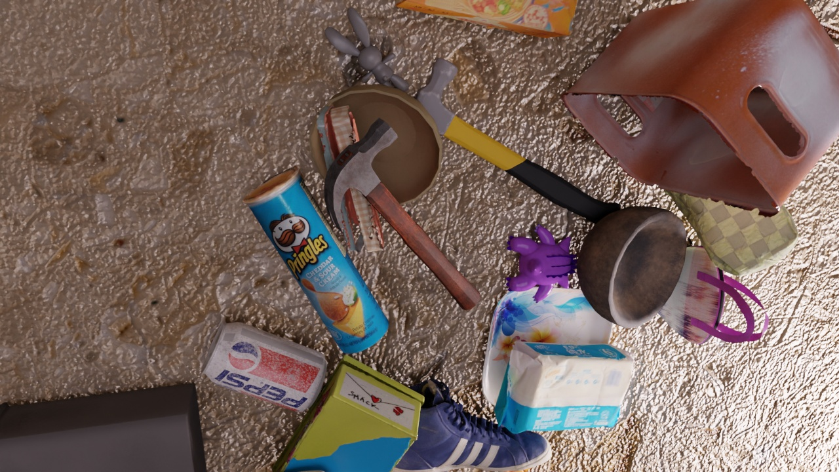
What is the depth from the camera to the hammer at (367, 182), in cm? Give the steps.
Edge pixels: (373, 123), (470, 309)
Actual span parallel to the image plane: about 24.9 cm
Apparent span = sqrt((470 - 373)^2 + (309 - 123)^2) = 210 px
Focal length: about 600 px
Depth = focal length * actual span / apparent span = 600 * 24.9 / 210 = 71.1 cm
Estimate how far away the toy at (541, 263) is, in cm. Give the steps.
Edge pixels: (538, 224), (538, 301)
Actual span parallel to the image plane: about 10.3 cm
Apparent span = 301 - 224 = 77 px
Depth = focal length * actual span / apparent span = 600 * 10.3 / 77 = 80.3 cm
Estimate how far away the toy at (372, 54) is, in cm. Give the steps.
Edge pixels: (347, 14), (408, 88)
Actual span parallel to the image plane: about 11.1 cm
Apparent span = sqrt((408 - 347)^2 + (88 - 14)^2) = 96 px
Depth = focal length * actual span / apparent span = 600 * 11.1 / 96 = 69.4 cm
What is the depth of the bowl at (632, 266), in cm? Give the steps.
Edge pixels: (632, 206), (632, 327)
Actual span parallel to the image plane: about 16.0 cm
Apparent span = 327 - 206 = 121 px
Depth = focal length * actual span / apparent span = 600 * 16.0 / 121 = 79.3 cm
